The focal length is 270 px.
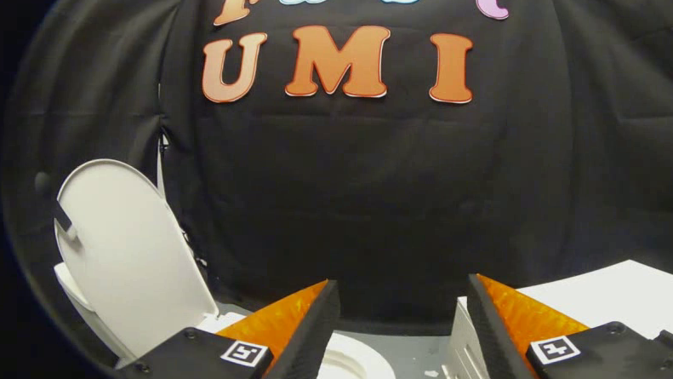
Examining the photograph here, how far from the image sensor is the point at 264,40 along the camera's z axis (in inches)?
38.39

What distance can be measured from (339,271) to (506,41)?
4.337 ft

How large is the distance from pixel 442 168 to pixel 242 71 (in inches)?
36.75

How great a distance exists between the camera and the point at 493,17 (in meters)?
0.786

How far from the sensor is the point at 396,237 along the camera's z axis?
40.62 inches

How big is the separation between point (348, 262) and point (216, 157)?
77.0 centimetres

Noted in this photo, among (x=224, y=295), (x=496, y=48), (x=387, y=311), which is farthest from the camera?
(x=224, y=295)

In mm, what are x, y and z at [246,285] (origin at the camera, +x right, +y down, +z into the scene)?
(-516, 591, 1341)

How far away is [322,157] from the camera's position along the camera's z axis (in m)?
1.018

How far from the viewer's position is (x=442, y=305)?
108.1 cm

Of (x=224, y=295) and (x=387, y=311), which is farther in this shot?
(x=224, y=295)

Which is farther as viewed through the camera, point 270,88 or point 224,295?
point 224,295

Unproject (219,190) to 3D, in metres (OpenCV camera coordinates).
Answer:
(-0.542, 0.016, 1.178)

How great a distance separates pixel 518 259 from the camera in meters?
0.951

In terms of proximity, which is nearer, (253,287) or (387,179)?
(387,179)

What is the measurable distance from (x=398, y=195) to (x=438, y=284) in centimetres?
48.8

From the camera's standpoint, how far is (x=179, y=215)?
4.498 feet

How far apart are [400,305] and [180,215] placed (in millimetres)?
1262

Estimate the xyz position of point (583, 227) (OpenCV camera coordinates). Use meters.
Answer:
(0.997, 0.223, 0.785)

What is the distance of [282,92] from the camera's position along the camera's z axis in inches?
39.40

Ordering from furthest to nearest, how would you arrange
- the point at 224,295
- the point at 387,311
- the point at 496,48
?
the point at 224,295 → the point at 387,311 → the point at 496,48

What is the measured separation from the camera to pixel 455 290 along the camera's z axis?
104.6 centimetres

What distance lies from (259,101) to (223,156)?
0.315m
